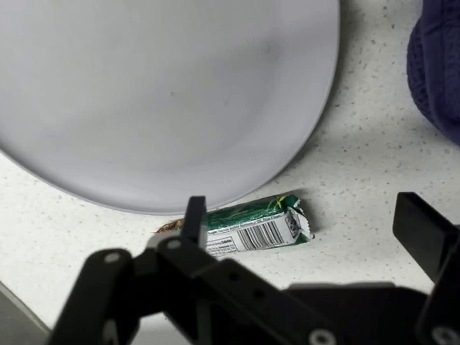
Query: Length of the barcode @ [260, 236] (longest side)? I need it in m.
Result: 0.031m
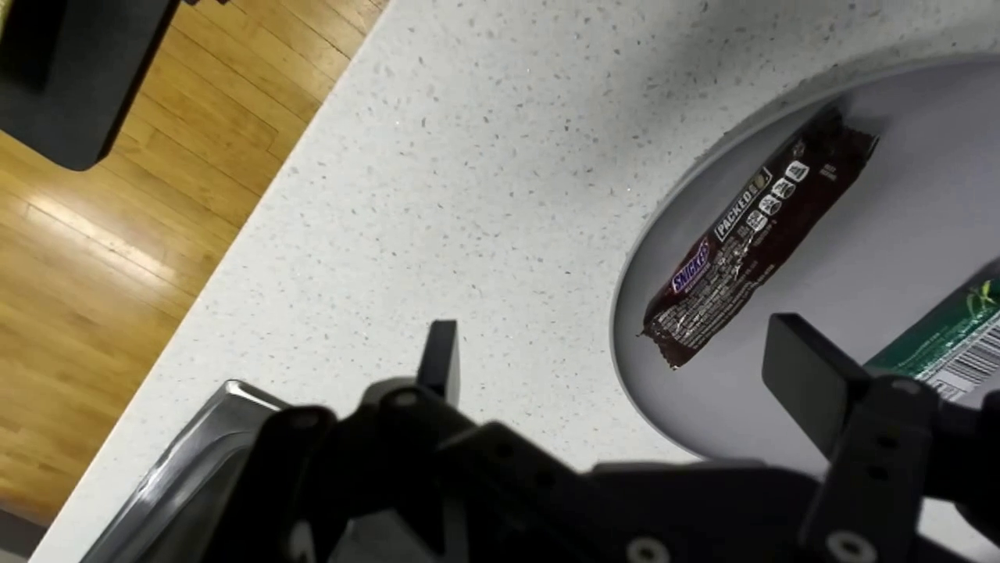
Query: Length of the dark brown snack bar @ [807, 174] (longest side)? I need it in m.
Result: 0.129m
